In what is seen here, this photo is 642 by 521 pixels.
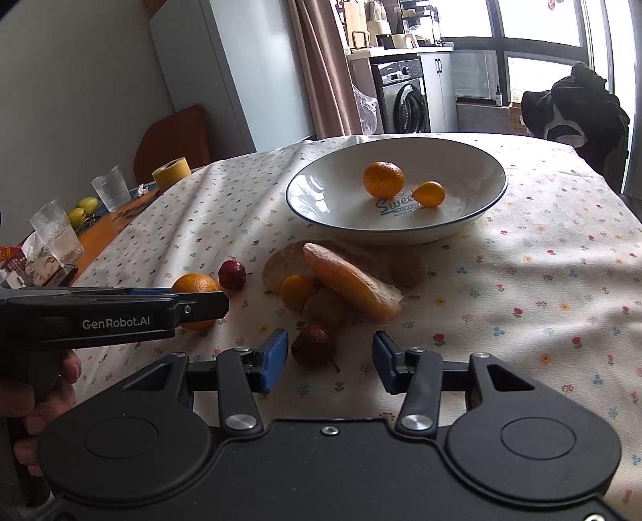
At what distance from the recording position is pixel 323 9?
92.5 cm

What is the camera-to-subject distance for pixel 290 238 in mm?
280

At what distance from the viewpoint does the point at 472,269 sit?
196 millimetres

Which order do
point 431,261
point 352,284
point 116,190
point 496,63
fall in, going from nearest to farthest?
point 352,284 < point 431,261 < point 116,190 < point 496,63

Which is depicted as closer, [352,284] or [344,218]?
[352,284]

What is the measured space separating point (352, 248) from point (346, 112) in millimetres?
1207

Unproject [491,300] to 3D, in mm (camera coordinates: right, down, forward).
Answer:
(103, 23, 171)

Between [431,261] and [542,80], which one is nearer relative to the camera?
[431,261]

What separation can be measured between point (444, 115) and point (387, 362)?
2.56 meters

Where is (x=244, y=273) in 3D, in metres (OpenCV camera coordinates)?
(-0.068, 0.008, 0.233)

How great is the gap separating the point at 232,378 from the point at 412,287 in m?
0.15

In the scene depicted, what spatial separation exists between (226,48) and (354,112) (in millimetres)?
646

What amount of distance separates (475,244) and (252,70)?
3.396ft

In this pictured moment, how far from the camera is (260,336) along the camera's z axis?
19.1cm

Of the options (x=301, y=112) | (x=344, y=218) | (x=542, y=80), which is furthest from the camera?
(x=542, y=80)

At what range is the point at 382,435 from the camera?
5.3cm

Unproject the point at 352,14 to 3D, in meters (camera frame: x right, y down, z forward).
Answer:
(0.125, -1.371, 1.209)

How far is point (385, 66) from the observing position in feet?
4.57

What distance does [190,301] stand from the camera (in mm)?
149

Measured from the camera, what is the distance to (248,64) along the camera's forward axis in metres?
0.86

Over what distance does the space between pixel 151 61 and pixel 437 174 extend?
1.44m

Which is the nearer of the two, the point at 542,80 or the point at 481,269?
the point at 481,269

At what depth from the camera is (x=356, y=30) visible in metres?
1.30
